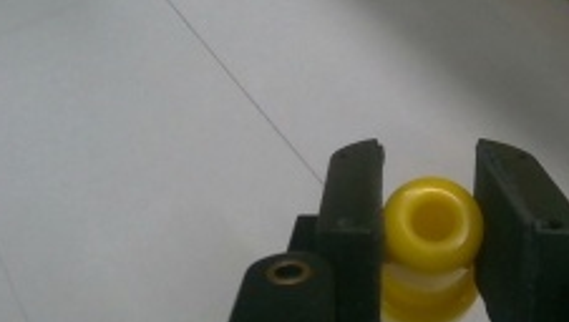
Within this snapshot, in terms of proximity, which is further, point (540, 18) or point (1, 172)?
point (540, 18)

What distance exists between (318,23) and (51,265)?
0.427 feet

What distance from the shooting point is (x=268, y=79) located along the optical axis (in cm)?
21.1

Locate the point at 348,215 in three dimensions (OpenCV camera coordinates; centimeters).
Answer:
(1.0, 0.8, 7.9)

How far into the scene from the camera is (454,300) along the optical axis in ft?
0.301

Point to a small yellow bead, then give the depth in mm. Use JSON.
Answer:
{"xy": [431, 252], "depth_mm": 83}

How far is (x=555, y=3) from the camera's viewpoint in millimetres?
221

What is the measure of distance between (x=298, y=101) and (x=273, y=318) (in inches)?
5.76

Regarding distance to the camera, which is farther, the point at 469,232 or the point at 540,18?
the point at 540,18

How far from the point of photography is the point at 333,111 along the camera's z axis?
0.655 feet

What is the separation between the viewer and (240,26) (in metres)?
0.229

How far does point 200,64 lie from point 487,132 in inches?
4.39

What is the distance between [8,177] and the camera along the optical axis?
0.644ft

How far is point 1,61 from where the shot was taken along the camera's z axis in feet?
0.742

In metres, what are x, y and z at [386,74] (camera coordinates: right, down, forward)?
(0.040, -0.033, 0.207)

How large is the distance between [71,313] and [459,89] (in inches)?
5.81

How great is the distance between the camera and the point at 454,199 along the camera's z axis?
0.283ft
